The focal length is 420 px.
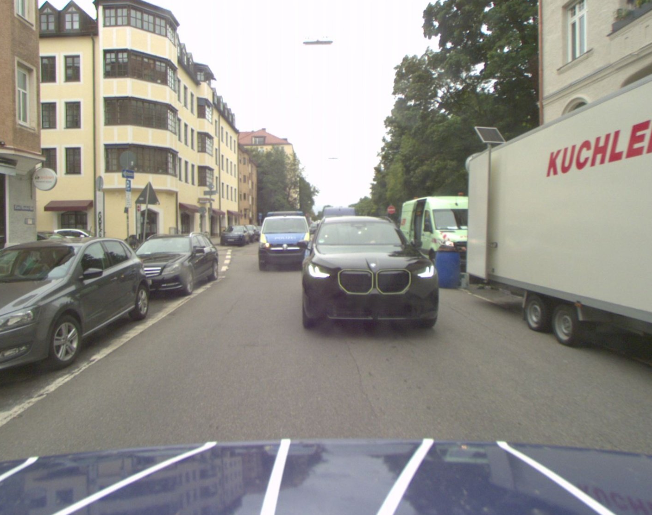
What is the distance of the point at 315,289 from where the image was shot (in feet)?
18.2

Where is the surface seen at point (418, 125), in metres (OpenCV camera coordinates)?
(6.29, -9.32, 29.75)

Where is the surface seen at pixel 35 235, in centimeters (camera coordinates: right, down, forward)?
(-1025, -76, 1380)

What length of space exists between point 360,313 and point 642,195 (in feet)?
10.4

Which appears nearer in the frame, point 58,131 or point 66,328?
point 66,328

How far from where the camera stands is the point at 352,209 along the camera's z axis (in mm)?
23312

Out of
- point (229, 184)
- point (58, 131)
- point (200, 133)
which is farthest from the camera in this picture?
point (229, 184)

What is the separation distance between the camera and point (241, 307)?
8594mm

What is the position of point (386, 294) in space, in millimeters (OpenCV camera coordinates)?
(749, 474, 5700)

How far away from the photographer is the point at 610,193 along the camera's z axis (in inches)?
183

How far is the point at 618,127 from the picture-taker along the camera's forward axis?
14.8 ft

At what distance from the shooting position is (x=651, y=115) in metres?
4.10

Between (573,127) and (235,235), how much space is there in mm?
28687

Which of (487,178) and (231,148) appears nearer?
(487,178)

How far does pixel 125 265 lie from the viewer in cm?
662

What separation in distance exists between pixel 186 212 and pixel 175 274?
92.8 feet

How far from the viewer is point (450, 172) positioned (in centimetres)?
2845

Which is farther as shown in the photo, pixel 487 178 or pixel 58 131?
pixel 58 131

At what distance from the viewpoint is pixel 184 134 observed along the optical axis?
33.1m

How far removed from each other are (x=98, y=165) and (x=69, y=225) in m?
4.82

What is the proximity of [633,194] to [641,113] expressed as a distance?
76cm

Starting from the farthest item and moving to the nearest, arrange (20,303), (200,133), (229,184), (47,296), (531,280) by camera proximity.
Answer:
(229,184) → (200,133) → (531,280) → (47,296) → (20,303)

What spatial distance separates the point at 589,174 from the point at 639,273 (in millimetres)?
1246
